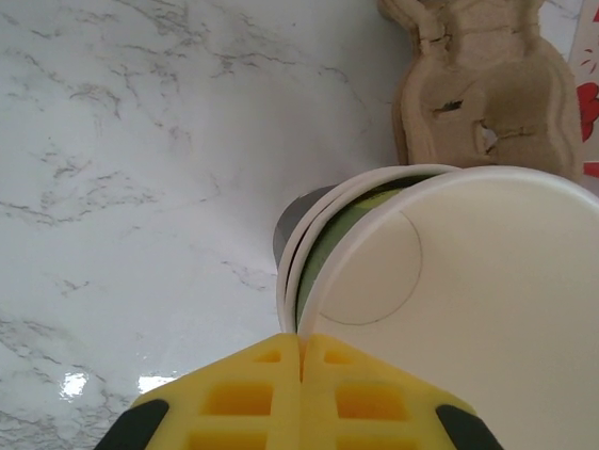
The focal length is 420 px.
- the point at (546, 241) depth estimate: 12cm
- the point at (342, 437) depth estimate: 6cm
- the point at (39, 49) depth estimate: 21cm
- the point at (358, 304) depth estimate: 17cm
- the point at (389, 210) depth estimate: 9cm
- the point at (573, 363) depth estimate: 12cm
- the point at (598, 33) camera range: 27cm
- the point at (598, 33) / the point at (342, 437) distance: 32cm
